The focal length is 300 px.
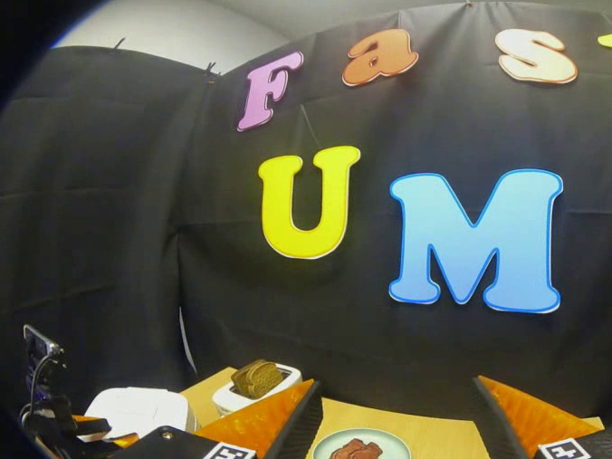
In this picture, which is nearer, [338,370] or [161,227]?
[338,370]

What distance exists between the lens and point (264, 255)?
0.76 metres

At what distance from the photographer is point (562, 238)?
0.35m

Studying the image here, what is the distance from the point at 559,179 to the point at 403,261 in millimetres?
357

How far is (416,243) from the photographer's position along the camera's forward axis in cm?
52.5

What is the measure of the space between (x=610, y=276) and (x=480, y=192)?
313 mm

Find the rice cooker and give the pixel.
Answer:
[138,409]

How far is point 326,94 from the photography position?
707mm

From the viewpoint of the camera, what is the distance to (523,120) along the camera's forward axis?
413mm

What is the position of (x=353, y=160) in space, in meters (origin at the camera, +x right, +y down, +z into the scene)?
(0.099, -0.176, 0.631)

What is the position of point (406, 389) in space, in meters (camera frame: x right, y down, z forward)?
(0.199, 0.401, 0.519)

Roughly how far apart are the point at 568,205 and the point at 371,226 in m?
0.40

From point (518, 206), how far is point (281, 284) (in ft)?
1.89

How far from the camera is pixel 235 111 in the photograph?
892 millimetres

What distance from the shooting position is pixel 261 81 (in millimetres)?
858

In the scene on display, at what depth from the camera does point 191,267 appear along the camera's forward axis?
0.95 meters

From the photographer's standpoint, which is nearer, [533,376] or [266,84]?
[533,376]
